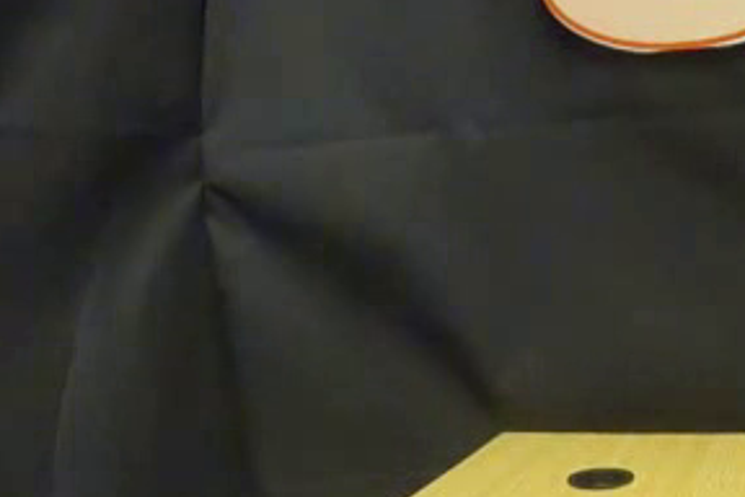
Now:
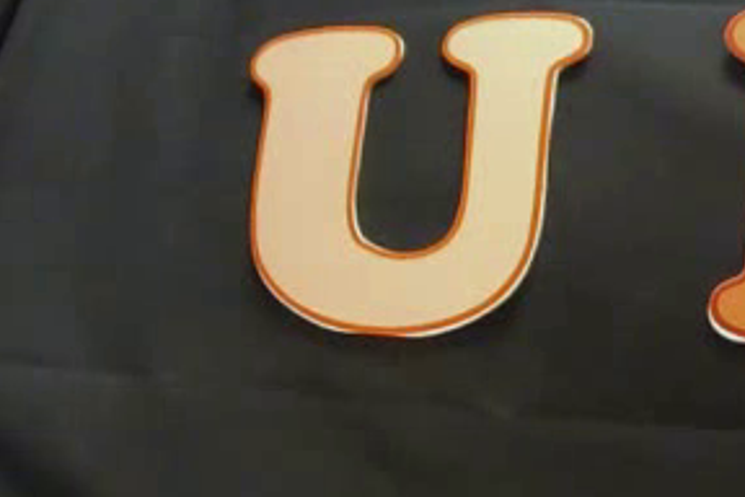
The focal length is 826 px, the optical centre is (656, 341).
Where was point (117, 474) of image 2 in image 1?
[430, 234]
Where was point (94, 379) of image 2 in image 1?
[394, 145]
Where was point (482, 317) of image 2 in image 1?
out of view
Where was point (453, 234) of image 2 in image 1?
out of view
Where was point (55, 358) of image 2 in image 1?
[348, 132]
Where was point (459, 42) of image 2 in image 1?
out of view
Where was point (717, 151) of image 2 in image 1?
out of view
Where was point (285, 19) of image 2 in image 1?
out of view
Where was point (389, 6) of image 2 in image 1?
out of view
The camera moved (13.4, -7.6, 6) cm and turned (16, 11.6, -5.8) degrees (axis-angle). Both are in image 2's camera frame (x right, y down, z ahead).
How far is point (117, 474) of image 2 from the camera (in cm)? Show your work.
Same point in image 1: (430, 234)
Lens distortion: too large to triangulate
Estimated depth ≈ 61.9 cm
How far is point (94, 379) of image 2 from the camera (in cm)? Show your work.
Same point in image 1: (394, 145)
Lens distortion: too large to triangulate
Estimated depth ≈ 61.5 cm
